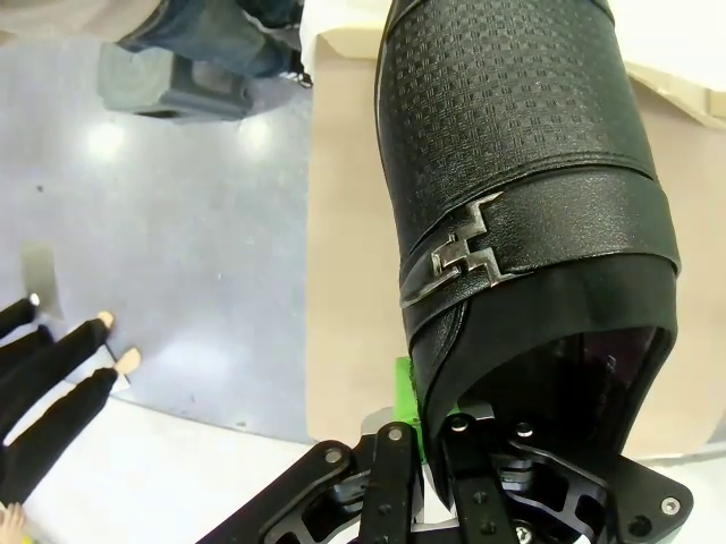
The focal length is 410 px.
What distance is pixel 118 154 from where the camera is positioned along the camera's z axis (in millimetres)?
1352

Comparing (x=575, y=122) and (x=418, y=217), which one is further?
(x=418, y=217)

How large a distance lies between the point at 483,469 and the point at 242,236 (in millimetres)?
1388

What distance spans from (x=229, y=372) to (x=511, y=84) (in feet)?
5.478

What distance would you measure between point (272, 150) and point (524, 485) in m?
1.316

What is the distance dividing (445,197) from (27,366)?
5.423 ft

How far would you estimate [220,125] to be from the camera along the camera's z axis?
4.165ft

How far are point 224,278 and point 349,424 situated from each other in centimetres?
111.1

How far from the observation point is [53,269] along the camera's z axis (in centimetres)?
158.9

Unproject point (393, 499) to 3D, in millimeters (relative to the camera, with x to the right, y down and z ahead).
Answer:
(6, 51, 85)

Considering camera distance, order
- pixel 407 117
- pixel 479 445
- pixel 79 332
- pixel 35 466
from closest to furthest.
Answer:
pixel 479 445, pixel 407 117, pixel 35 466, pixel 79 332

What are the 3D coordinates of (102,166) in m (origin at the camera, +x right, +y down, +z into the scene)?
(-1.057, -0.455, 1.377)

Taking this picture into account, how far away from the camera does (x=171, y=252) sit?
1.453 meters

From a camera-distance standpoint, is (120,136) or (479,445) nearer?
(479,445)

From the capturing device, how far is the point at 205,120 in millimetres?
1270

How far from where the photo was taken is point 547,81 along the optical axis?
0.099m

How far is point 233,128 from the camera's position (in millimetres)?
1268

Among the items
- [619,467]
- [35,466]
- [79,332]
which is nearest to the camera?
[619,467]

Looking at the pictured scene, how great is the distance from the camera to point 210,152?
51.35 inches

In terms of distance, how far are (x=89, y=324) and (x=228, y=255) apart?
31.88 inches

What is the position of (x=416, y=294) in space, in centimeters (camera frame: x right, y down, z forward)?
(1.5, 0.4, 11.6)

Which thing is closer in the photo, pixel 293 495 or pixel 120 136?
pixel 293 495

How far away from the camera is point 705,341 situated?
39.2 cm
